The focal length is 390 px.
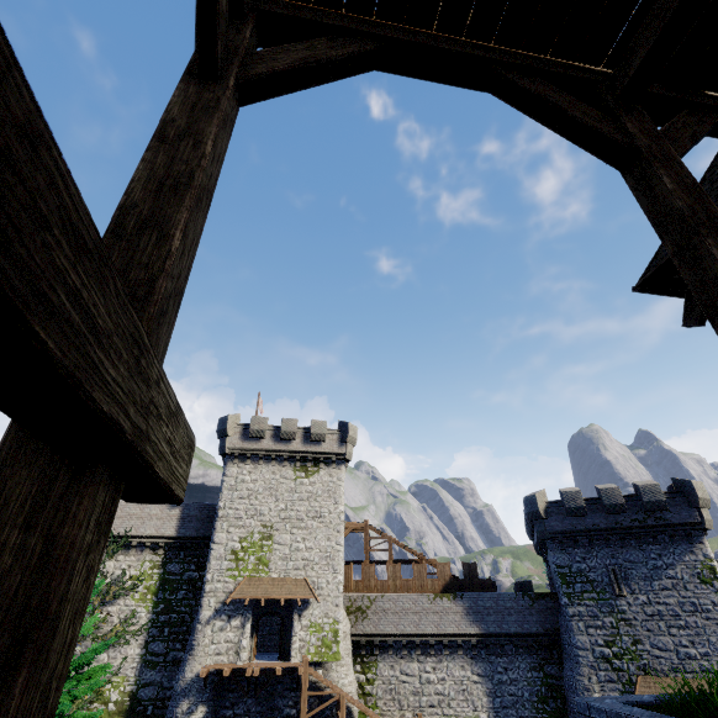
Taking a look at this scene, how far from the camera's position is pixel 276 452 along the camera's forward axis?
32.6 m

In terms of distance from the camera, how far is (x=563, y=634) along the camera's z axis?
26.6 metres

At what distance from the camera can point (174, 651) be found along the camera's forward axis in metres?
27.0

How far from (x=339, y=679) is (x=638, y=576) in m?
21.2

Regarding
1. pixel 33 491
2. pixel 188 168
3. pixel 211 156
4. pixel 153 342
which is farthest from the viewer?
pixel 211 156

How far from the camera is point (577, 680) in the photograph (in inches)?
974

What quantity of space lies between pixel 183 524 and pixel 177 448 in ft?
114

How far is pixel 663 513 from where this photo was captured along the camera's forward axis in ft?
89.9

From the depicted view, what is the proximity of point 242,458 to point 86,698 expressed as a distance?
17.5m

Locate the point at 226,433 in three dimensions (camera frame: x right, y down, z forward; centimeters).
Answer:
(-1097, 626, 3230)

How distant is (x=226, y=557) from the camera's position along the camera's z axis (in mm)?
28140

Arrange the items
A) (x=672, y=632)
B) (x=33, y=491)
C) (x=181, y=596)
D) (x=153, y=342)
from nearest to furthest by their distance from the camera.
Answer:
1. (x=33, y=491)
2. (x=153, y=342)
3. (x=672, y=632)
4. (x=181, y=596)

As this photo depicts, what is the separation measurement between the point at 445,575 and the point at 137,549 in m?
24.1

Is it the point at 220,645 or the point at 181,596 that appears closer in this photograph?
the point at 220,645

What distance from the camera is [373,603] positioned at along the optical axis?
97.0 feet

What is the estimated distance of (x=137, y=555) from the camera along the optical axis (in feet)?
97.6

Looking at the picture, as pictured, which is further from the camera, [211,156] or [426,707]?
[426,707]

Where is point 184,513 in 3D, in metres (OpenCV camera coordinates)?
(-14.14, 12.61, 31.45)

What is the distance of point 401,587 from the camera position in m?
30.5

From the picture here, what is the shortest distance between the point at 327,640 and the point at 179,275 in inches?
1238

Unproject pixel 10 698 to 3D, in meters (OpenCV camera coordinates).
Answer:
(-0.89, 0.87, 0.98)

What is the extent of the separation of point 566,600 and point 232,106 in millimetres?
34206

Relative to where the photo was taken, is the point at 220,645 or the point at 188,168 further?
the point at 220,645
